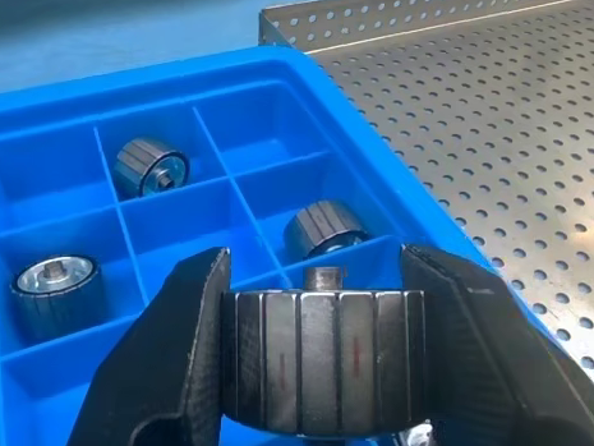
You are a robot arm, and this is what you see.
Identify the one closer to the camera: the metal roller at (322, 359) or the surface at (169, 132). the metal roller at (322, 359)
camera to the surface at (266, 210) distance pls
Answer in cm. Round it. I'd estimate 25 cm.
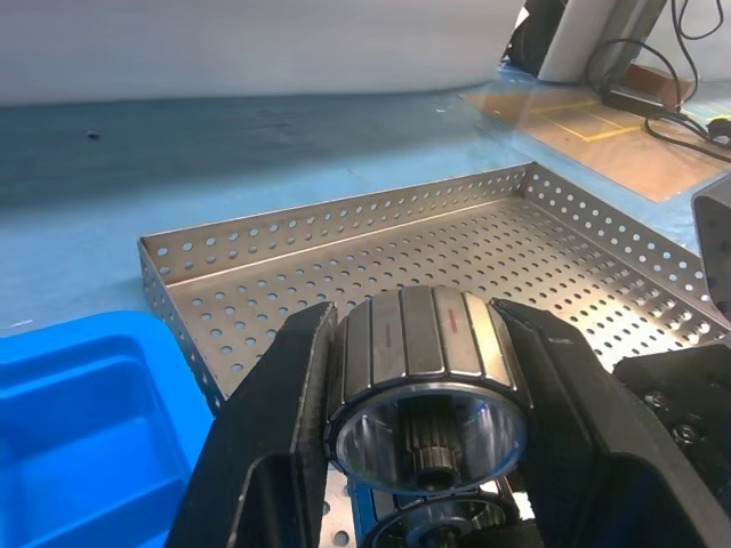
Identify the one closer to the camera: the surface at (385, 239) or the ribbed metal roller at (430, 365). the ribbed metal roller at (430, 365)
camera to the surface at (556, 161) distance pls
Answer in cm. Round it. I'd estimate 58 cm.
